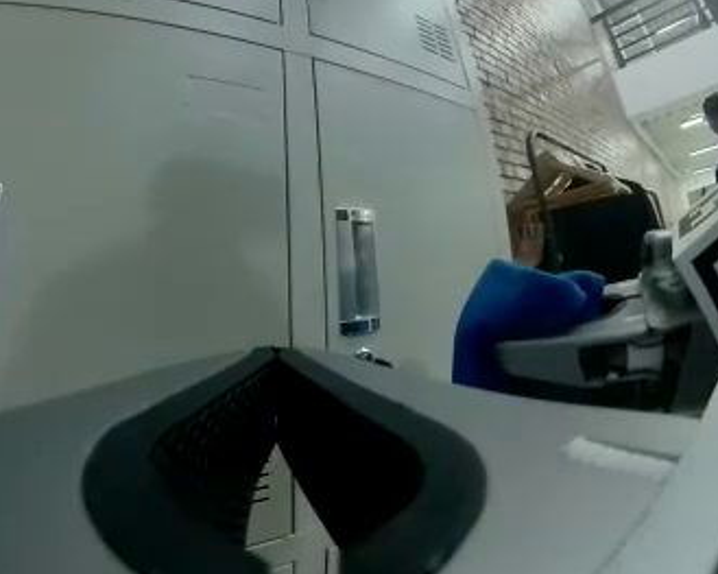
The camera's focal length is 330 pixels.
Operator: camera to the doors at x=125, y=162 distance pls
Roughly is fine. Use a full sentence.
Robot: From the lens, the doors at x=125, y=162 is about 174 mm away.
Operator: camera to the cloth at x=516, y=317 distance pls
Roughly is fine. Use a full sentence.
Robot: From the lens, the cloth at x=516, y=317 is about 207 mm away.
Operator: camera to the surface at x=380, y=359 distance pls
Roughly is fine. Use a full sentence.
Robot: From the lens, the surface at x=380, y=359 is about 310 mm away.
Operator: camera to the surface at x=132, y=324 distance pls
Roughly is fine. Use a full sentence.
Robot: From the lens, the surface at x=132, y=324 is about 187 mm away.
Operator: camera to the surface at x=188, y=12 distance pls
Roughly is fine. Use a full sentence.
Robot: From the lens, the surface at x=188, y=12 is about 186 mm away.
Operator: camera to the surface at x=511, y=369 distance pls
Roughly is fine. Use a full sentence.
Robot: From the lens, the surface at x=511, y=369 is about 217 mm away.
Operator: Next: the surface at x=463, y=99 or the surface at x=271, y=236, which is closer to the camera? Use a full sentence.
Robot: Of the surface at x=271, y=236 and the surface at x=463, y=99, the one nearer the lens is the surface at x=271, y=236.
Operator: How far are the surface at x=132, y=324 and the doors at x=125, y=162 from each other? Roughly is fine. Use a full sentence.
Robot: The surface at x=132, y=324 and the doors at x=125, y=162 are 111 mm apart.
